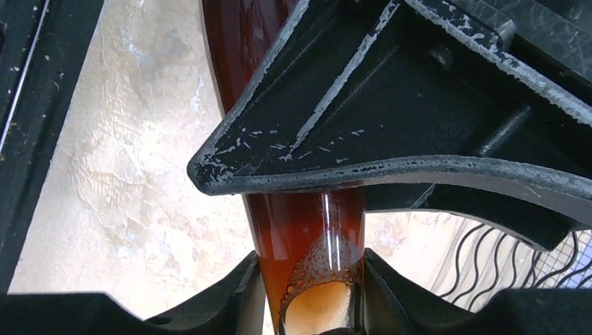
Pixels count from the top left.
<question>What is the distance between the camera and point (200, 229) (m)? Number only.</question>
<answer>0.308</answer>
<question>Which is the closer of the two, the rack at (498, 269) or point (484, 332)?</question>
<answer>point (484, 332)</answer>
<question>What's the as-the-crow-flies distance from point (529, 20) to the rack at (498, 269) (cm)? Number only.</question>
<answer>48.8</answer>
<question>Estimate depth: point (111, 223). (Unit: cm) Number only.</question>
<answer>28.1</answer>
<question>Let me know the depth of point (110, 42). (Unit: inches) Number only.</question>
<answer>9.4</answer>
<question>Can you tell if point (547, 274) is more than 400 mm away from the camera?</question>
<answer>yes</answer>
